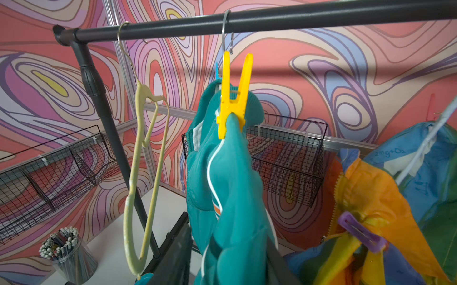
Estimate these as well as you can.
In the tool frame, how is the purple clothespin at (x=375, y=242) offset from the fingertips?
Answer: 11.3 centimeters right, 2.6 centimeters down and 1.2 centimeters forward
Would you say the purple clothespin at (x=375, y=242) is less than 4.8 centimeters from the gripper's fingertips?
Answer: No
